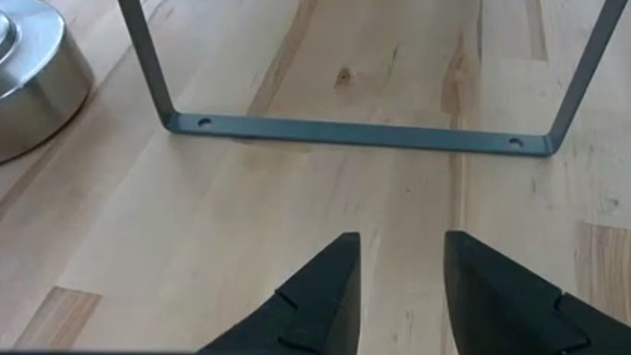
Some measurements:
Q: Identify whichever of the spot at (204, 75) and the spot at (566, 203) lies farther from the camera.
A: The more distant is the spot at (204, 75).
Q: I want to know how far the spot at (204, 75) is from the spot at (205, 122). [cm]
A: About 4.3 cm apart.
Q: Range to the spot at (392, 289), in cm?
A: Maybe 20.7 cm.
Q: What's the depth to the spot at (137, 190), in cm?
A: The spot at (137, 190) sits about 25.1 cm away.
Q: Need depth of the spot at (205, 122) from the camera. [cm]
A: Roughly 27.9 cm.
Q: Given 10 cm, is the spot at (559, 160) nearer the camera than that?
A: no
